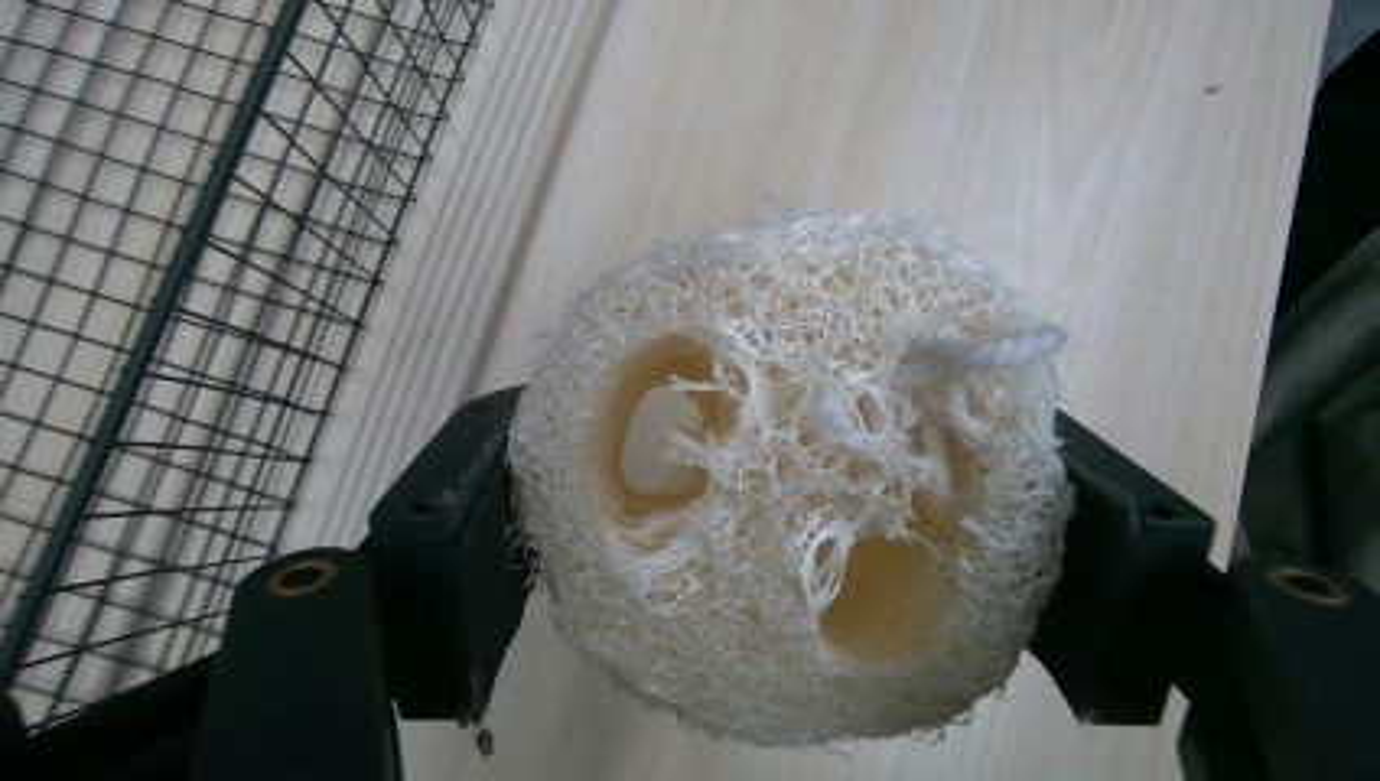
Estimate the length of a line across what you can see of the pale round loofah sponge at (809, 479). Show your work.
Physical span ≈ 5.9 cm
Opposite edges: (517, 497), (1060, 464)
Span in pixels = √((1060 − 517)² + (497 − 464)²) = 544 px
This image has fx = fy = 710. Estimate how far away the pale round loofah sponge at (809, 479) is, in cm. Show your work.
Depth = focal length × physical span / span in pixels = 710 × 5.9 / 544 = 7.7 cm
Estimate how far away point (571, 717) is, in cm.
18.9
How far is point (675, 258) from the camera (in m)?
0.077
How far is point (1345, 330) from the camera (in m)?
0.278
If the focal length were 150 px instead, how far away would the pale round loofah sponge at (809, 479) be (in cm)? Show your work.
Depth = focal length × physical span / span in pixels = 150 × 5.9 / 544 = 1.6 cm
